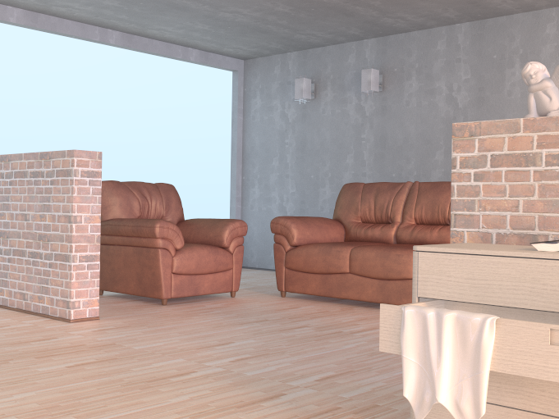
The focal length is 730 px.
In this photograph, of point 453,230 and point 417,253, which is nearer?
point 417,253

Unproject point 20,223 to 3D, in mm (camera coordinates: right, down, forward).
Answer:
(-1722, 92, 4867)

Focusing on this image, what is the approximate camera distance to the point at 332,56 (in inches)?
305

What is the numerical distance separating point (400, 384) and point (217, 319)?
1881mm

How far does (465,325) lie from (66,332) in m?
2.78

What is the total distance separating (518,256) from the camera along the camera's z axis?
2.08m

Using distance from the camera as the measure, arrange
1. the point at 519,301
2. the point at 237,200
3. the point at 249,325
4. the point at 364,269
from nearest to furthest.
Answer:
the point at 519,301
the point at 249,325
the point at 364,269
the point at 237,200

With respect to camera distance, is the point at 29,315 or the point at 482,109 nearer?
the point at 29,315

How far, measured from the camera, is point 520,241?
2547 mm

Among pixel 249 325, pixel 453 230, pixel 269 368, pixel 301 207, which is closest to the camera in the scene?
pixel 453 230

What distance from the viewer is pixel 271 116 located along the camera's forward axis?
8.34 m

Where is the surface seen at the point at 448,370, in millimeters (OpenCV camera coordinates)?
(459, 437, 1977)

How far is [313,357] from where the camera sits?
11.7 ft

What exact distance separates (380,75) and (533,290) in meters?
5.51

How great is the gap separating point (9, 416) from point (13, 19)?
193 inches

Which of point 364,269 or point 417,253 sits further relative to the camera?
point 364,269

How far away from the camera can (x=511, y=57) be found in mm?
6401

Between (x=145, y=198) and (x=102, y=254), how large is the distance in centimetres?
59

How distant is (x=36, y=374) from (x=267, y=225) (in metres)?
5.36

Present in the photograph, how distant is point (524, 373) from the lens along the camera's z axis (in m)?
1.84

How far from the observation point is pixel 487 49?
656 cm

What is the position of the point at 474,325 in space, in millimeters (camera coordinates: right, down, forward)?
(515, 309, 1926)

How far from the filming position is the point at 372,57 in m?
7.41
